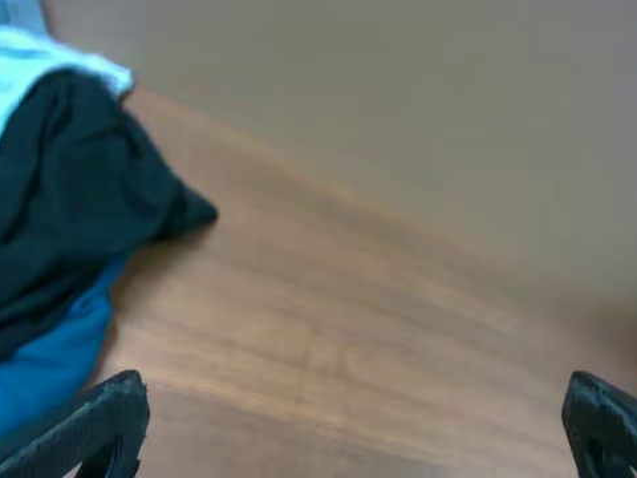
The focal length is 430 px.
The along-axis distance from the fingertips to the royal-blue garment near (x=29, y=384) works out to 11.2 cm.
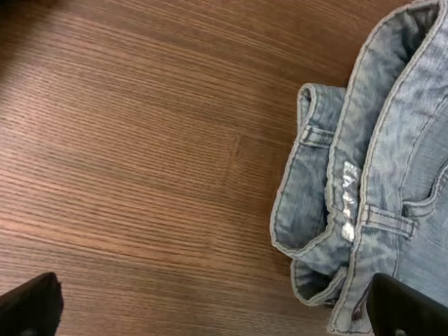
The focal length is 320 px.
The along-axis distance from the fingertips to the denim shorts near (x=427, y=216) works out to 11.7 cm.
